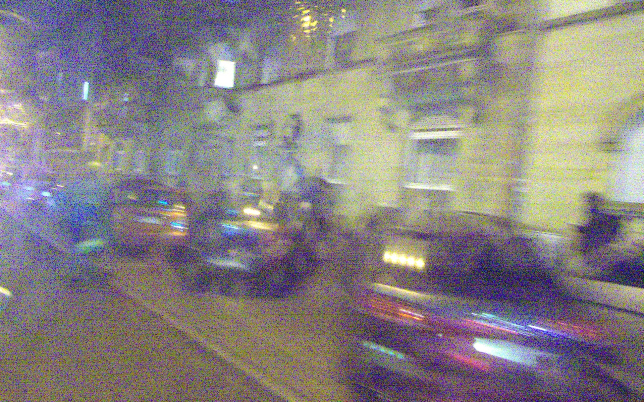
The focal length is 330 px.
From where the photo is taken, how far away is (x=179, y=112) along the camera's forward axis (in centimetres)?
1823

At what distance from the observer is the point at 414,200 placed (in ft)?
29.6

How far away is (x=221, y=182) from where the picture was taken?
15.2 metres

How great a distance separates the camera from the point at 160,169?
63.5 ft

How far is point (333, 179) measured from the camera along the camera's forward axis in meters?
11.4

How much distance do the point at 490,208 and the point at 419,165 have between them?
8.56 feet

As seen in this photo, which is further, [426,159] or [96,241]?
[426,159]

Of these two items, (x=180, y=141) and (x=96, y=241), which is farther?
(x=180, y=141)

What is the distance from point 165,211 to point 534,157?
786 cm

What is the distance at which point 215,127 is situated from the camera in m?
15.1

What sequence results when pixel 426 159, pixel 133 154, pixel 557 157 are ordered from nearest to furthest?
pixel 557 157
pixel 426 159
pixel 133 154

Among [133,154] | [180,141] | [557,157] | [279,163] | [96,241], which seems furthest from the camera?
[133,154]

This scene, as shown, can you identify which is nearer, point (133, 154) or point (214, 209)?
point (214, 209)

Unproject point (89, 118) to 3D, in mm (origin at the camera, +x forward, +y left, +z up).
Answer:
(29317, 20765, 7832)

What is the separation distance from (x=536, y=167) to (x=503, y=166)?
65 centimetres

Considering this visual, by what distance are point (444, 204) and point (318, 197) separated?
3.34 m

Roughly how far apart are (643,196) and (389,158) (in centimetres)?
545

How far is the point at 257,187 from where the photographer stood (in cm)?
1343

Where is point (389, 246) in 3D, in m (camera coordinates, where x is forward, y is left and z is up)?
(2.34, -0.47, -0.25)

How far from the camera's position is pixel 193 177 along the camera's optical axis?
1686 cm

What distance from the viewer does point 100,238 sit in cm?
473

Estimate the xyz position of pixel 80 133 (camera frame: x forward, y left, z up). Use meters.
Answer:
(29.97, 22.00, 6.65)

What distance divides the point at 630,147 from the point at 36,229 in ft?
45.6
